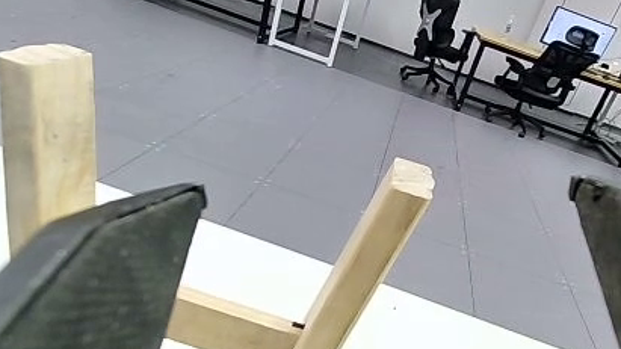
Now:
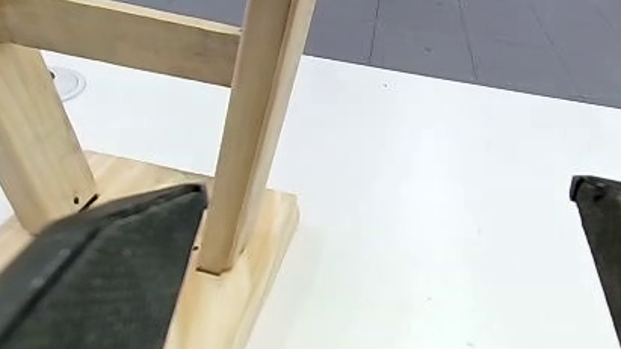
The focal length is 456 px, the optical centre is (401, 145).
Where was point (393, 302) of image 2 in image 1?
out of view
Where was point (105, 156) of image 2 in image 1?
out of view
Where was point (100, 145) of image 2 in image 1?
out of view
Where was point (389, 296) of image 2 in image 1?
out of view
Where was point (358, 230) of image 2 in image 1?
out of view
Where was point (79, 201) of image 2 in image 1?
out of view
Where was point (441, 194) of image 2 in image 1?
out of view
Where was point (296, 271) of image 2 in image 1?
out of view
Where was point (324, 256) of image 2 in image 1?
out of view
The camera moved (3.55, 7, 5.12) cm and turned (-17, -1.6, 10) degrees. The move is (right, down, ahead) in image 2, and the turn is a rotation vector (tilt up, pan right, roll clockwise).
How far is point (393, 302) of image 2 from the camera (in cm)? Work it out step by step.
In image 1: out of view, so can't triangulate
Depth by eye ≈ 23.4 cm
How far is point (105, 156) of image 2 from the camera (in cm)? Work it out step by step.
In image 1: out of view, so can't triangulate
Depth by eye ≈ 28.7 cm
